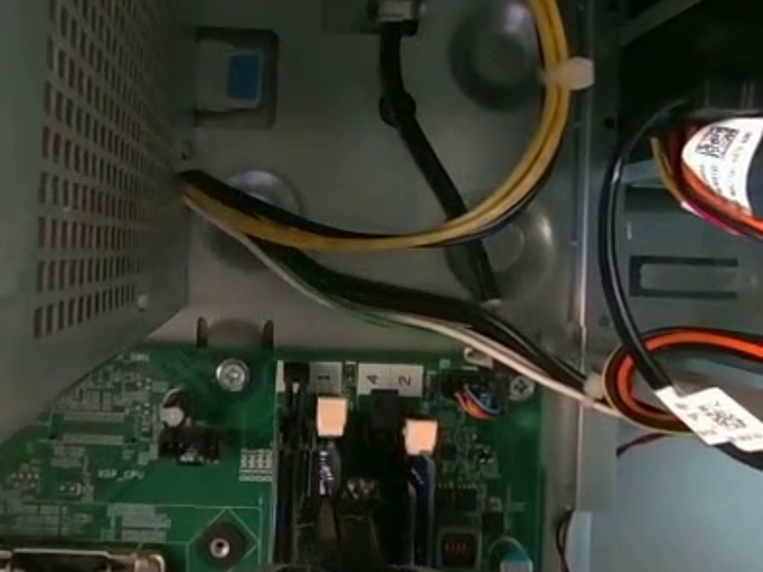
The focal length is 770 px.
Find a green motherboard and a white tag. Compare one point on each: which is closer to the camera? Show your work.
Green motherboard: at (114, 432), depth ≈ 19.2 cm
White tag: at (719, 155), depth ≈ 14.0 cm
Compare the depths: 14.0 < 19.2
Closer: white tag
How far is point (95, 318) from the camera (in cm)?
9.5
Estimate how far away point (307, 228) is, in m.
0.17
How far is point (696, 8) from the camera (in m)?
0.17
